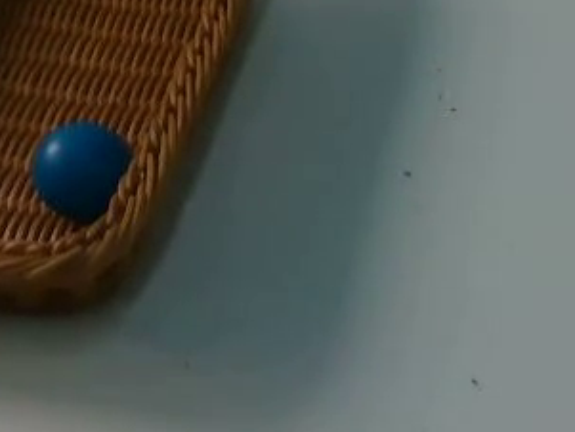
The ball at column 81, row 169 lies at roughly 493 millimetres from the camera.
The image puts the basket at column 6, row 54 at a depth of 607 millimetres.
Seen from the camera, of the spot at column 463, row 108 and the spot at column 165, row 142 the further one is the spot at column 463, row 108.
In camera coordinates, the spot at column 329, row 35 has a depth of 604 millimetres.
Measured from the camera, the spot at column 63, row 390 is 458 millimetres away.
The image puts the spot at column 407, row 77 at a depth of 576 millimetres.
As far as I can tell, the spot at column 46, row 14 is 627 millimetres from the camera.
